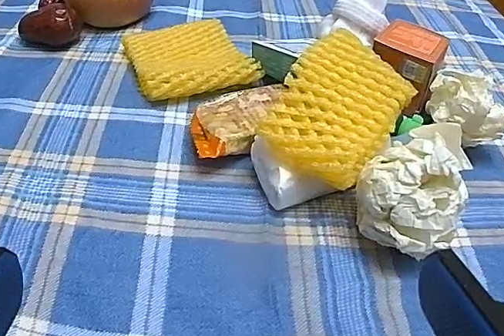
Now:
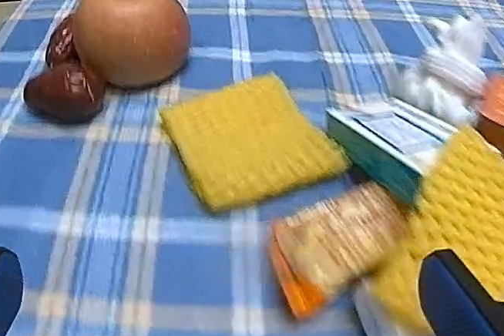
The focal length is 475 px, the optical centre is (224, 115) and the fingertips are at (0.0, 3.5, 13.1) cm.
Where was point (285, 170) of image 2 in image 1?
[212, 77]
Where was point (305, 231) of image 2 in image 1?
[219, 109]
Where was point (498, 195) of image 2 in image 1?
[366, 74]
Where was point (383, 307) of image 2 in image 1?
[268, 150]
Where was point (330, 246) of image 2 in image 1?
[235, 117]
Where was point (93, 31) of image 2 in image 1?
out of view
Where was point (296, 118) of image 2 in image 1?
[228, 47]
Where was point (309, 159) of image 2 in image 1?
[232, 71]
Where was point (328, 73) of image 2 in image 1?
[263, 26]
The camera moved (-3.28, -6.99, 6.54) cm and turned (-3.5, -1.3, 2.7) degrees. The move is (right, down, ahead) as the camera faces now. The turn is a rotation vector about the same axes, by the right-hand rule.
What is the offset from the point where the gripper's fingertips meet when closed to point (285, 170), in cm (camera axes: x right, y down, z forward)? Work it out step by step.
In image 1: (212, 77)
Lens distortion: small
Corrected for the turn = (212, 77) rotated by (3.5, 1.3, -2.7) degrees = (220, 48)
Parallax in y = 48 - 170 = -122 px
Pixels from centre = 48 - 115 = -67 px
Depth = (focal length * move down - pixels from centre * move ahead) / parallax = (475 * (-6.99) - (-67) * 6.54) / (-122) = (-3320.25 - (-438.18)) / (-122) = -2882.07 / (-122) = 23.6 cm
Right of the camera = (x - centre x) * depth / focal length = (285 - 224) * 23.6 / 475 = 3.0 cm
Down from the camera = (y - centre y) * depth / focal length = (170 - 115) * 23.6 / 475 = 2.7 cm
Offset = (right, down, depth) - fingertips = (3.0, 2.7, 23.6) - (0.0, 3.5, 13.1) = (3.0, -0.8, 10.5) cm
Between the fingers? no
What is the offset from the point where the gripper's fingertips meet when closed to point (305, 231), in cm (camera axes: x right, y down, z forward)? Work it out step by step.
In image 1: (219, 109)
Lens distortion: small
Corrected for the turn = (219, 109) rotated by (3.5, 1.3, -2.7) degrees = (229, 80)
Parallax in y = 80 - 231 = -151 px
Pixels from centre = 80 - 115 = -35 px
Depth = (focal length * move down - pixels from centre * move ahead) / parallax = (475 * (-6.99) - (-35) * 6.54) / (-151) = (-3320.25 - (-228.9)) / (-151) = -3091.35 / (-151) = 20.5 cm
Right of the camera: about 3.6 cm
Down from the camera: about 5.2 cm
Offset = (right, down, depth) - fingertips = (3.6, 5.2, 20.5) - (0.0, 3.5, 13.1) = (3.6, 1.7, 7.4) cm
Between the fingers? no
